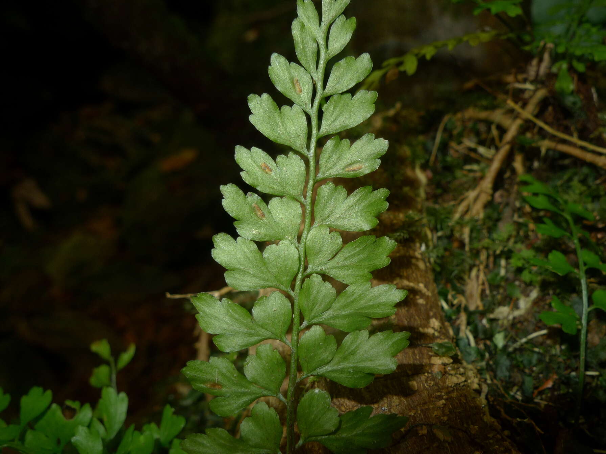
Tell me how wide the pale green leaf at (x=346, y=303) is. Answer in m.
0.008 metres
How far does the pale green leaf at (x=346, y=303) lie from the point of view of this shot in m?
0.094 metres
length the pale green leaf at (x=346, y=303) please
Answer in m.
0.020 metres
